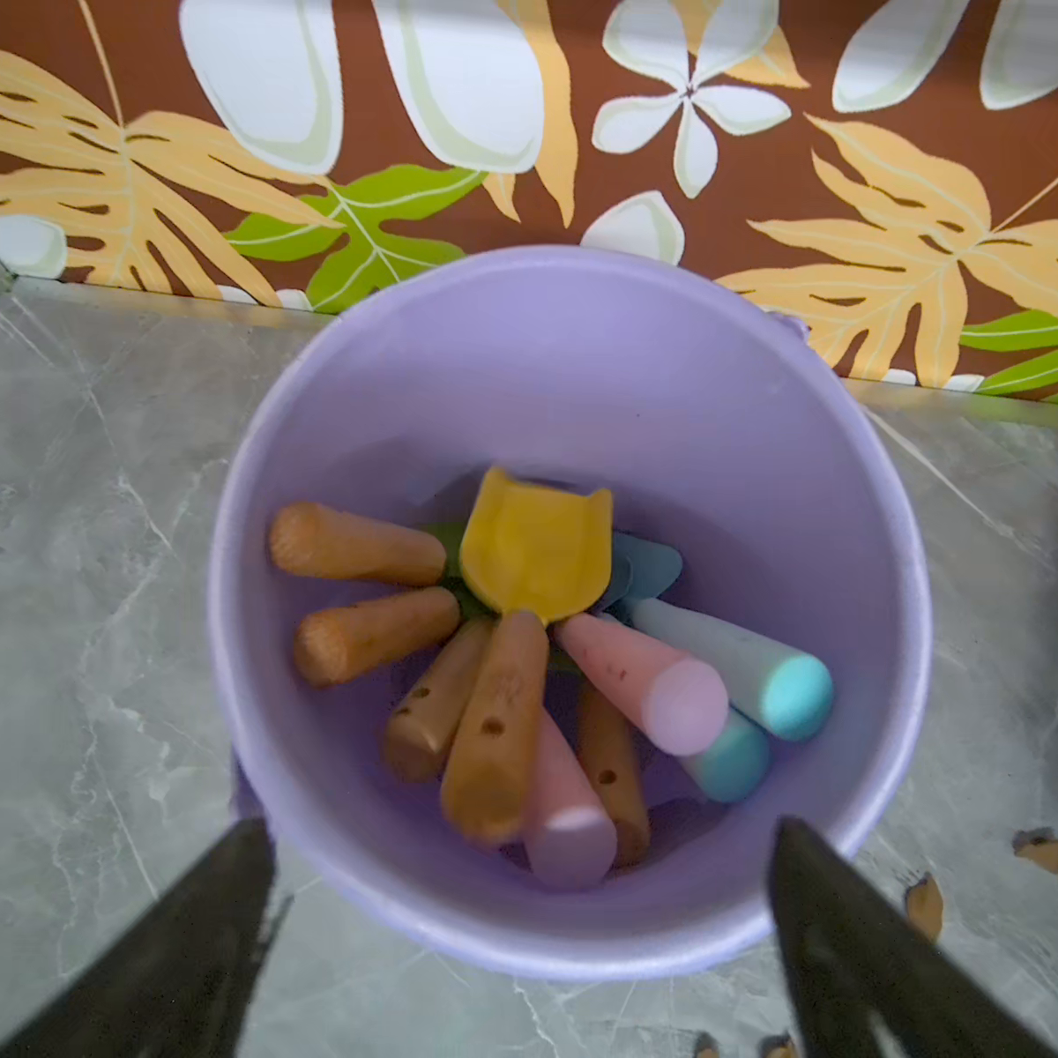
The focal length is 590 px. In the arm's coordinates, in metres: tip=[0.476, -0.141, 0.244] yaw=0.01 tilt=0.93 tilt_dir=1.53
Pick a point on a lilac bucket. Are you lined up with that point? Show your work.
Lilac bucket: at (586, 368)
Spot straight below the gripper: (488, 846)
Gap right in the picture ~ 0.035 m
Gap up in the picture ~ 0.163 m
Picture right, in the arm's axes = (cos(yaw), sin(yaw)) = (cos(0.01), sin(0.01)) = (1.000, 0.010)
Picture up, in the arm's axes = (-sin(yaw), cos(yaw)) = (-0.010, 1.000)
Move = gap right * picture right + gap up * picture up = 0.035 * (1.000, 0.010) + 0.163 * (-0.010, 1.000) = (0.033, 0.163) m
Target = tip + move = (0.476, -0.141) + (0.033, 0.163) = (0.509, 0.022) m
Distance to move = sqrt(0.033**2 + 0.163**2) = 0.166 m
Lined up (within 0.02 m)? 0.166 >= 0.02, so no
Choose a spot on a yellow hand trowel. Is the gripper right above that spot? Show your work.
Yellow hand trowel: at (540, 534)
Spot straight below the gripper: (488, 846)
Gap right in the picture ~ 0.016 m
Gap up in the picture ~ 0.103 m
Picture right, in the arm's axes = (cos(yaw), sin(yaw)) = (cos(0.01), sin(0.01)) = (1.000, 0.010)
Picture up, in the arm's axes = (-sin(yaw), cos(yaw)) = (-0.010, 1.000)
Move = gap right * picture right + gap up * picture up = 0.016 * (1.000, 0.010) + 0.103 * (-0.010, 1.000) = (0.015, 0.103) m
Target = tip + move = (0.476, -0.141) + (0.015, 0.103) = (0.491, -0.038) m
Distance to move = sqrt(0.015**2 + 0.103**2) = 0.104 m
Lined up (within 0.02 m)? 0.104 >= 0.02, so no
